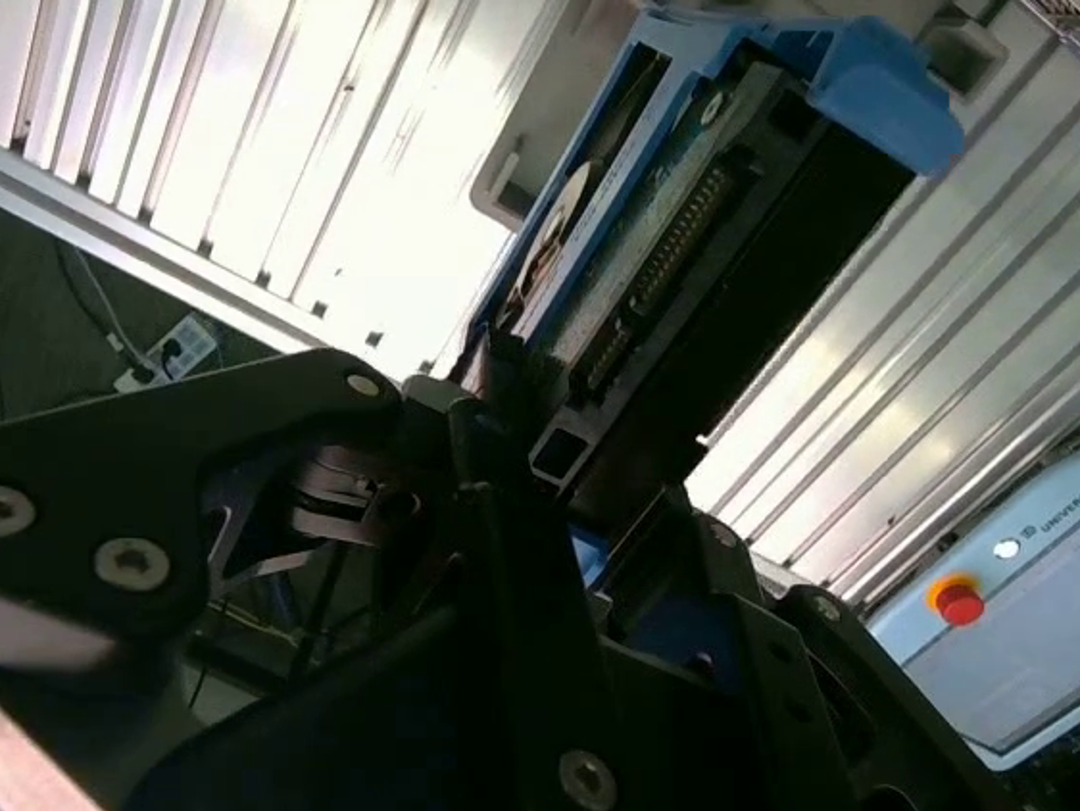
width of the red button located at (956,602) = 3.5 cm.
